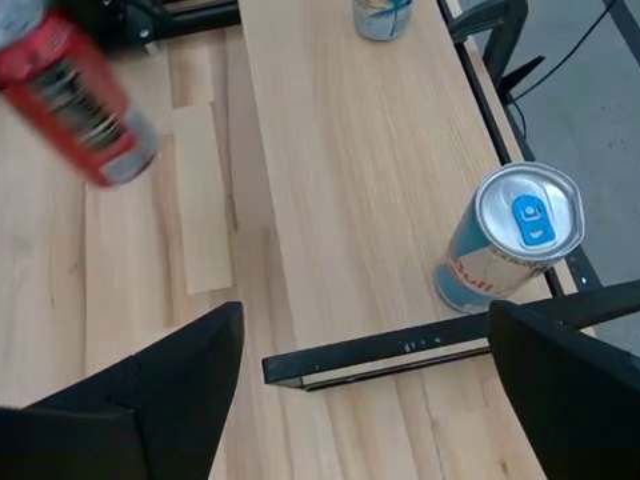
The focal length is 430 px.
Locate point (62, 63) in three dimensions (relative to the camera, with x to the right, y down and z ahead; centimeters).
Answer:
(-14.8, -10.2, 25.2)

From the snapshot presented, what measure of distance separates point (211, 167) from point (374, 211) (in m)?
0.179

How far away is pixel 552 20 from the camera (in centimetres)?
151.4

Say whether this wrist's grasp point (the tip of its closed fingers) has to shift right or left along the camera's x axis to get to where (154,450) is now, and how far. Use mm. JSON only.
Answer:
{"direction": "left", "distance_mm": 38}

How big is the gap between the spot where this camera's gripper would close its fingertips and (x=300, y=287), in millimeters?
233

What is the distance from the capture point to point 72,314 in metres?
0.394

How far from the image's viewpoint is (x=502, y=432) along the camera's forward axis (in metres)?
0.333

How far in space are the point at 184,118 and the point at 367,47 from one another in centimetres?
20.1

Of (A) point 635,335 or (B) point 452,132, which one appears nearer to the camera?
(B) point 452,132

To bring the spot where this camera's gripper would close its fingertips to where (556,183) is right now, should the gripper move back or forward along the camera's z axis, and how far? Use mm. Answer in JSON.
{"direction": "forward", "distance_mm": 100}

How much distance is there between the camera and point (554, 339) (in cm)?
8.0

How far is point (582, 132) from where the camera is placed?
135.0 cm

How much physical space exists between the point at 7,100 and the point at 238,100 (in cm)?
23.5

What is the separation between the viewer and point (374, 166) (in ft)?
1.218

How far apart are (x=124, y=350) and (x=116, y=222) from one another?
124 millimetres

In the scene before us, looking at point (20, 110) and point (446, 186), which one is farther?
point (446, 186)

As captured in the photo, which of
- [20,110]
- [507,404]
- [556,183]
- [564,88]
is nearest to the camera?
[556,183]

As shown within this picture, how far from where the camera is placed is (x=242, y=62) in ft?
1.577

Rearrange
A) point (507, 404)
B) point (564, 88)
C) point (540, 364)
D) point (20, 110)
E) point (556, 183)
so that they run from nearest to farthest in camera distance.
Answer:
1. point (540, 364)
2. point (556, 183)
3. point (20, 110)
4. point (507, 404)
5. point (564, 88)

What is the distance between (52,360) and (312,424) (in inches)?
9.19

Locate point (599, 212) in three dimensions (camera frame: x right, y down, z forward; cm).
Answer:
(82.8, -8.1, 125.2)

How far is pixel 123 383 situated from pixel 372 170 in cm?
32.4

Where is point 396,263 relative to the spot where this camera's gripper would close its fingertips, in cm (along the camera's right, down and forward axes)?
(4.7, -0.1, 23.1)

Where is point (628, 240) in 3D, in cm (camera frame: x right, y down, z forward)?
(89.3, 0.2, 121.7)

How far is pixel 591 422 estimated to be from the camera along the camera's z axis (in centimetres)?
6.9

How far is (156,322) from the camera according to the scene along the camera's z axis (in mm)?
385
